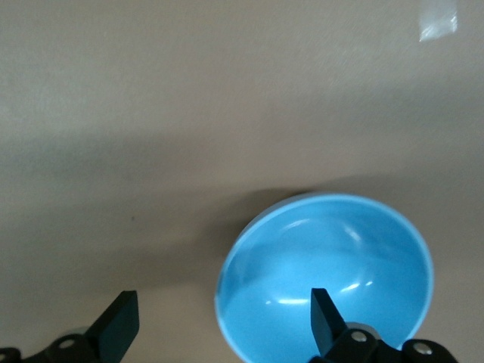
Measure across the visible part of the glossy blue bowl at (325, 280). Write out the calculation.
Real size: about 13.3 cm
Edges: (215, 292), (431, 259)
Size in the image = sqrt((431 - 215)^2 + (292 - 259)^2) = 219 px
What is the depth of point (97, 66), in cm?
19.0
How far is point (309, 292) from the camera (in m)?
0.23
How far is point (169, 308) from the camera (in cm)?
23.9
